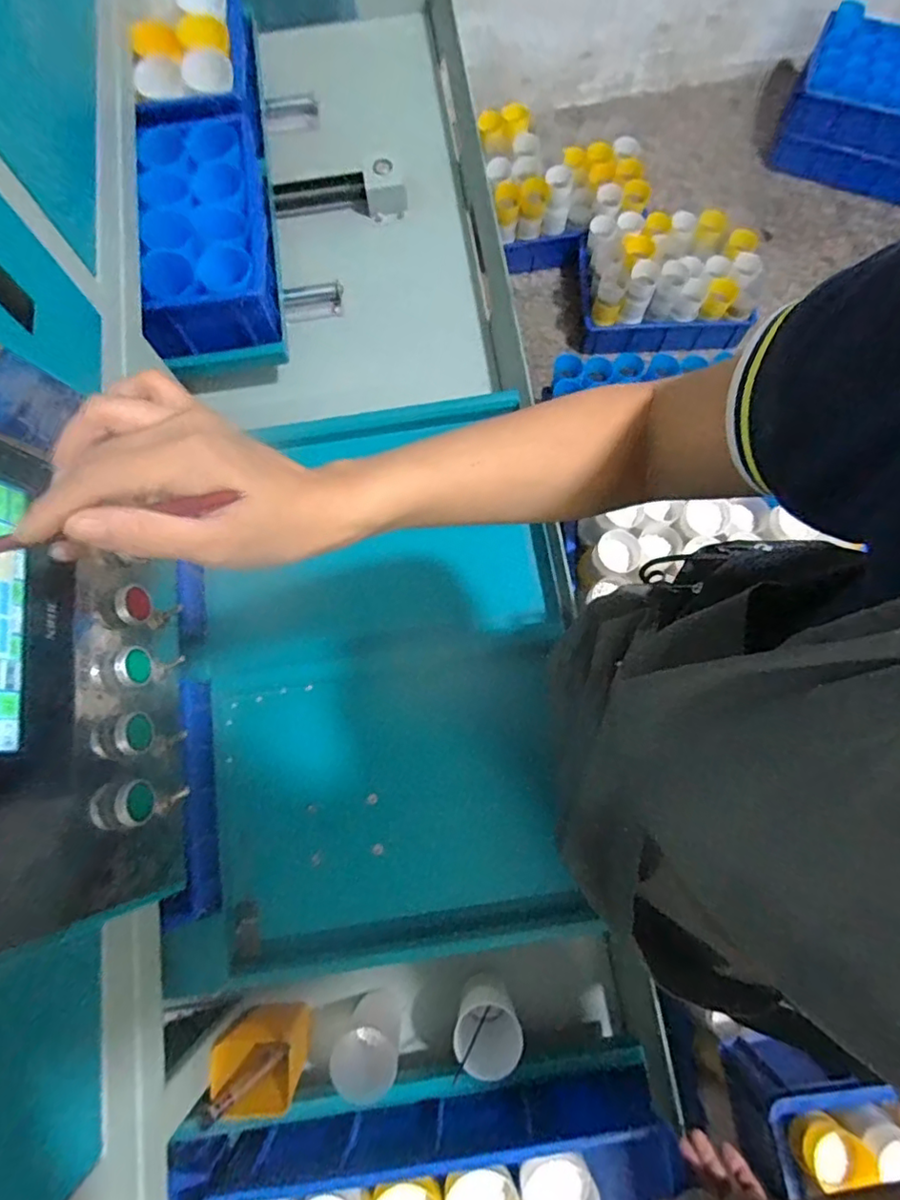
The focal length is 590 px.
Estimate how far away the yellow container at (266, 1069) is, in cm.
59.1
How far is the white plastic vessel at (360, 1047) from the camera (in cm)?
60.2
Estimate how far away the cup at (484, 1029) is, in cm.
57.7
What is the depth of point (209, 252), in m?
0.686
